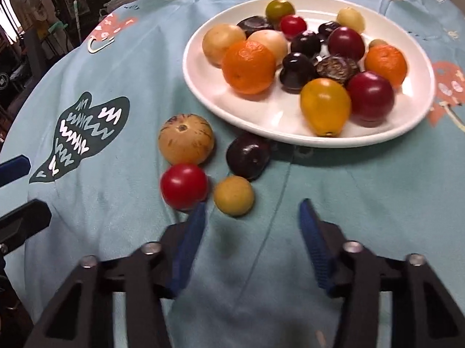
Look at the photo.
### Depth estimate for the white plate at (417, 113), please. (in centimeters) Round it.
The white plate at (417, 113) sits about 14 cm away.

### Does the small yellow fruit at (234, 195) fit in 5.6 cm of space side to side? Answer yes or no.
Yes.

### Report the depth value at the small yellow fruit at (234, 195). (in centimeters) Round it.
The depth is 13 cm.

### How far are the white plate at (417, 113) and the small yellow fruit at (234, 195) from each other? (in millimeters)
148 mm or so.

